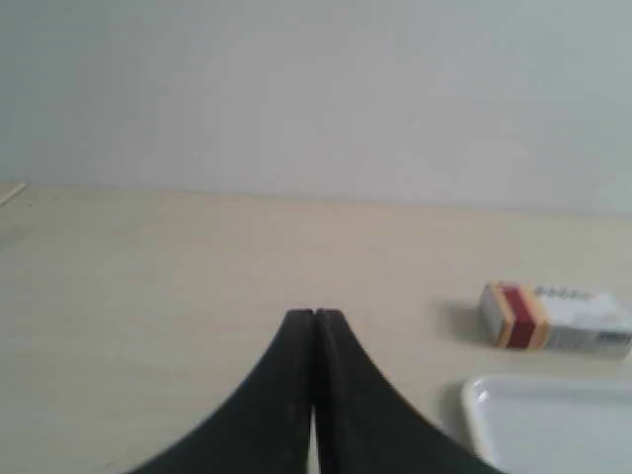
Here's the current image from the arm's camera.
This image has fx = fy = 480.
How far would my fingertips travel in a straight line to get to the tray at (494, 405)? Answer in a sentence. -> From the fingertips, the distance to the tray at (494, 405) comes to 32.2 cm.
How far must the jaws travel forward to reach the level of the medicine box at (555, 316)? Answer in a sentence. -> To be level with the medicine box at (555, 316), the gripper must still advance 28.2 cm.
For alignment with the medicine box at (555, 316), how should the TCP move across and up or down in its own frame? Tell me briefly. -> The gripper should go 21.6 cm right and 16.9 cm down.
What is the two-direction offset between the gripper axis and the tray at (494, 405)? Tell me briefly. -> Shift 14.0 cm right and 20.3 cm down.
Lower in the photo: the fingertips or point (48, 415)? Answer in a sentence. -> In the photo, point (48, 415) appears lower than the fingertips.
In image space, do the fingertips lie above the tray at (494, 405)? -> Yes.
